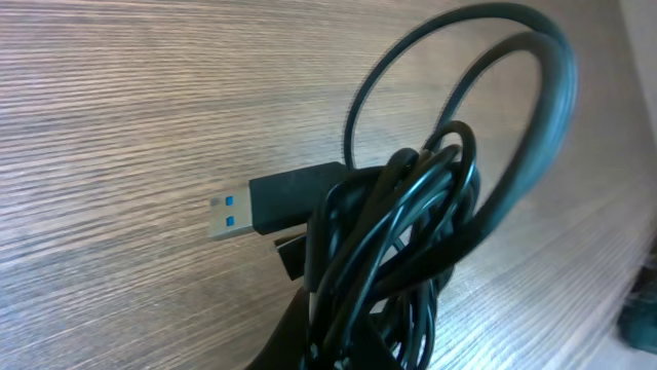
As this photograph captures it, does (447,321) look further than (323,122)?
Yes

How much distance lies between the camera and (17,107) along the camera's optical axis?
0.137m

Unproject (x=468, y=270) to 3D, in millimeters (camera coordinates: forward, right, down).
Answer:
(274, 115, 70)

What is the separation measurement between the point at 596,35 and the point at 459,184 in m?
0.611

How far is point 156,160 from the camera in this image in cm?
16.2

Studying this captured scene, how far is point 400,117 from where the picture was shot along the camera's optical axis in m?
0.255

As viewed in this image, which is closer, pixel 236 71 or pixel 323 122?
pixel 236 71

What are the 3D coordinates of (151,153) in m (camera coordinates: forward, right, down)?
(0.161, -0.086, -0.016)

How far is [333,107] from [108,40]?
127 mm

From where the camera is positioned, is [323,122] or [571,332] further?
[571,332]

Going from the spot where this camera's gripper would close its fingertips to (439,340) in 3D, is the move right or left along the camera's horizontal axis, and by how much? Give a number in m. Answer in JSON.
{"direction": "right", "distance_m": 0.083}

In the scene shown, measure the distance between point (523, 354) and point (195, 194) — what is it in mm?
315

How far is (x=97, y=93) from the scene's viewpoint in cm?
15.2

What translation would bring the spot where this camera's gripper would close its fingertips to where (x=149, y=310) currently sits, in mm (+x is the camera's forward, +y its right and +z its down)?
(57, -82, 24)

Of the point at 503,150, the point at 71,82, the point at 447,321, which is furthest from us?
the point at 503,150

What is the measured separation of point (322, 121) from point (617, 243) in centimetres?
47.2

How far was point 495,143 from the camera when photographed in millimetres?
319

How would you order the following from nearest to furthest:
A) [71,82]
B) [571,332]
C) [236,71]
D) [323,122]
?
[71,82]
[236,71]
[323,122]
[571,332]

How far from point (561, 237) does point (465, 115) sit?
19.1 cm

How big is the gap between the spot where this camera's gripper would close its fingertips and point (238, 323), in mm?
97

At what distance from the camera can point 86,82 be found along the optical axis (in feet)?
0.494

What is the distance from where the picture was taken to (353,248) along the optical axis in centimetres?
7.6

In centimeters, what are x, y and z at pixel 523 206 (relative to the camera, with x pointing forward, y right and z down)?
(33.0, 19.4, 2.0)

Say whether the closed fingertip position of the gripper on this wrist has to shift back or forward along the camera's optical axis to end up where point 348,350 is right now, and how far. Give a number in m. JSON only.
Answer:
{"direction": "back", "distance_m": 0.034}

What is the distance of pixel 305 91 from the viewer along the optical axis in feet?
0.698

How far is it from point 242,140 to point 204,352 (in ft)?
0.362

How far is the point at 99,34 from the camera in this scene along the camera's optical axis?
156mm
